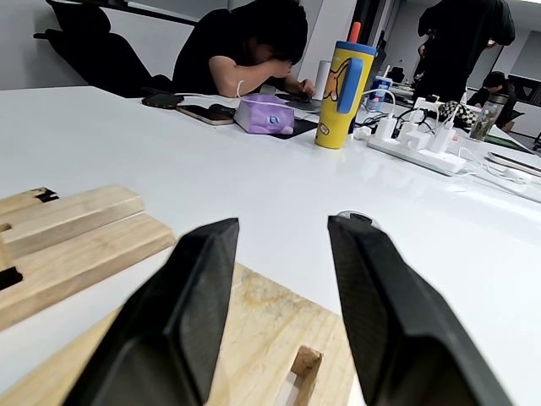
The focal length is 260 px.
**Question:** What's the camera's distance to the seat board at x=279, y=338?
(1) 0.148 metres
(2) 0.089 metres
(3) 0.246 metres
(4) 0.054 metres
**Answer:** 1

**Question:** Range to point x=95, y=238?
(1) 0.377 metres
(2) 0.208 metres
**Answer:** 2

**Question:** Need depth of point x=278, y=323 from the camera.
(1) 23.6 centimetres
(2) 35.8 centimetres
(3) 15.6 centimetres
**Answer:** 3

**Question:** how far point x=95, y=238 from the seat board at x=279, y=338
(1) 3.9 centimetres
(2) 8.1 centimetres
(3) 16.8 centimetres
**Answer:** 3

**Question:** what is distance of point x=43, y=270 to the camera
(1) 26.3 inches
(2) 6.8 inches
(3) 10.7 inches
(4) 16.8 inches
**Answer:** 2

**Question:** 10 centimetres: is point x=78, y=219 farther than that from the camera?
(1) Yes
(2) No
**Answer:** 1

